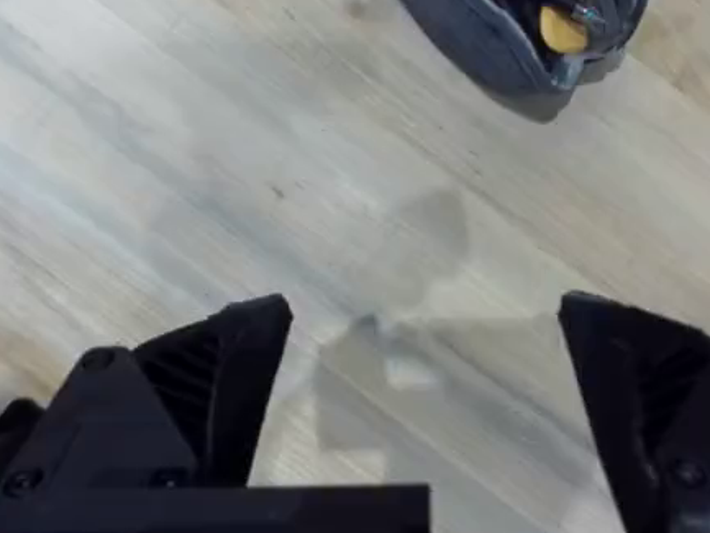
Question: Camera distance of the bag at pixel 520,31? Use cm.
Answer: Around 32.8 centimeters

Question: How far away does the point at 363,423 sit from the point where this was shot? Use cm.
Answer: Around 38.2 centimeters

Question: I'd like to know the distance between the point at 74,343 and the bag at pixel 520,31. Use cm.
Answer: Around 33.2 centimeters

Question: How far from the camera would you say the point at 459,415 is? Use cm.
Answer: Around 37.6 centimeters

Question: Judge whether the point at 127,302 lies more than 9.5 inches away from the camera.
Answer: Yes

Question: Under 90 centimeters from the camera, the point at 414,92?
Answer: Yes

